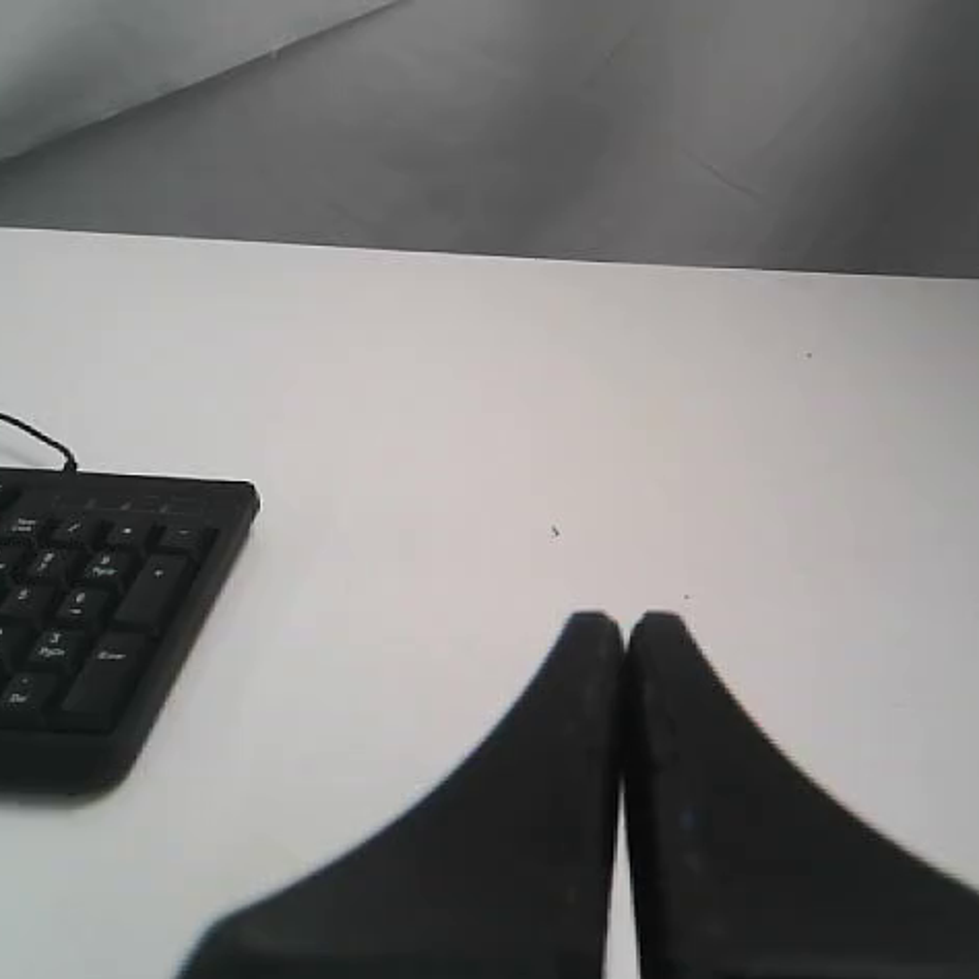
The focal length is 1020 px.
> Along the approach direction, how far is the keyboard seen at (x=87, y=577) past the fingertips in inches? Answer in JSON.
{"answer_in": 8.6}
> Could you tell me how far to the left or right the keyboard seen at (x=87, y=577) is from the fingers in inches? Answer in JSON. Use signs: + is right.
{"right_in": -7.1}
